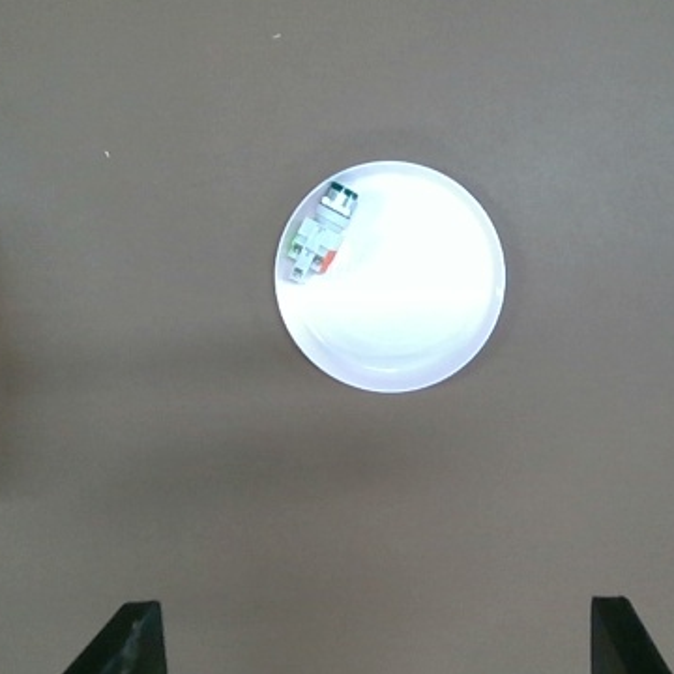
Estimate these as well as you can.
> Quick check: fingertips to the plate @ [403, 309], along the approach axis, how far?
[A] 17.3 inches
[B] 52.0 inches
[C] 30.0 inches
[A]
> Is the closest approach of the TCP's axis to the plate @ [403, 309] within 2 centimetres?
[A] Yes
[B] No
[B]
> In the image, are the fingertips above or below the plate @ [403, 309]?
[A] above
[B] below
[B]
